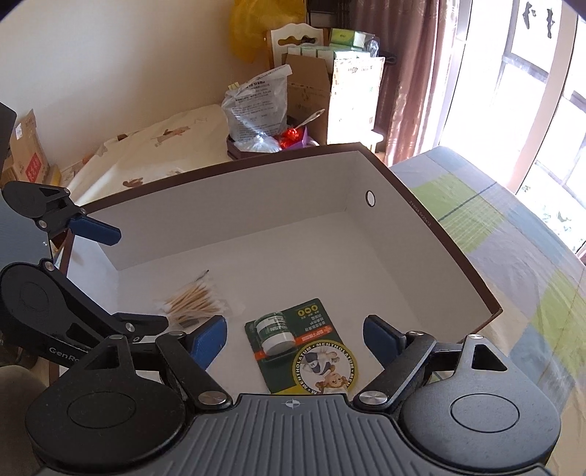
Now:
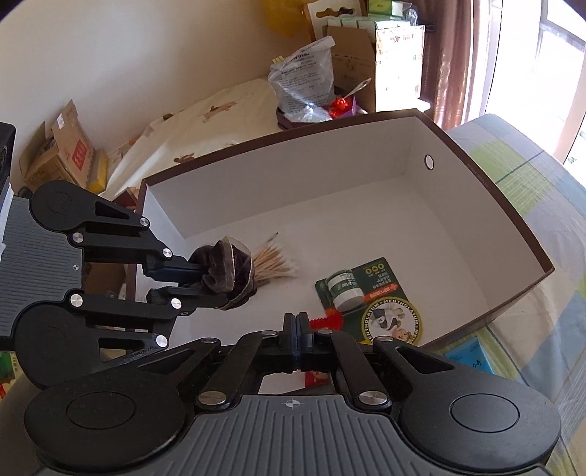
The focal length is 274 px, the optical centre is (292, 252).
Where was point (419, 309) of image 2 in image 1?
[354, 352]
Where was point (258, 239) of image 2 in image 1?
[188, 276]
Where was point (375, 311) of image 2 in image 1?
[307, 355]
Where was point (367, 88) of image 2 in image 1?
[319, 119]
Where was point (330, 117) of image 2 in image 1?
[279, 148]
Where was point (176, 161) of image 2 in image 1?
[125, 185]
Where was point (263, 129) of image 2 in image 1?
[211, 156]
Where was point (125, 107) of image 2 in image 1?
[82, 123]
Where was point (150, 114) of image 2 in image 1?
[106, 132]
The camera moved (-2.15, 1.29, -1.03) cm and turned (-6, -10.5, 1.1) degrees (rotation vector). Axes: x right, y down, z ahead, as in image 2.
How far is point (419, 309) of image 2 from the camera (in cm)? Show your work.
Same point in image 1: (354, 352)
Lens distortion: too large to triangulate
Depth ≈ 25.9 cm
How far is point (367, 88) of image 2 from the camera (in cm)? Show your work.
Same point in image 1: (319, 119)
Lens distortion: too large to triangulate
Depth ≈ 90.7 cm
